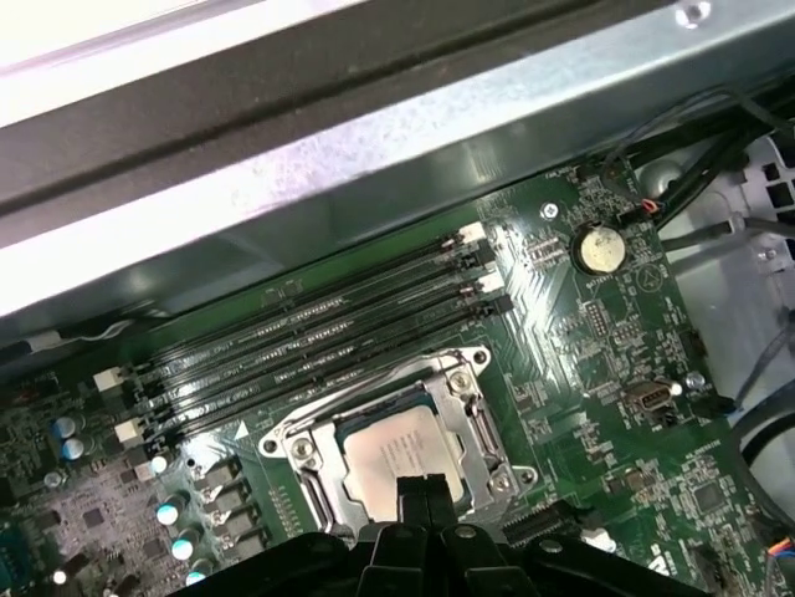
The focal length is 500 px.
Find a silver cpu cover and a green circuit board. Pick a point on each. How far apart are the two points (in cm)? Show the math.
Silver cpu cover: pixel (415, 419), depth ≈ 19.9 cm
Green circuit board: pixel (584, 336), depth ≈ 21.5 cm
Gap across the image ≈ 8.1 cm
Depth gap = 21.5 - 19.9 = 1.6 cm
Distance = √(gap across the image² + depth gap²) = √(8.1² + 1.6²) = 8.3 cm
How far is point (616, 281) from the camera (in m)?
0.216
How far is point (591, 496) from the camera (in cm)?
21.5
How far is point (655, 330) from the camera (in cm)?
21.8
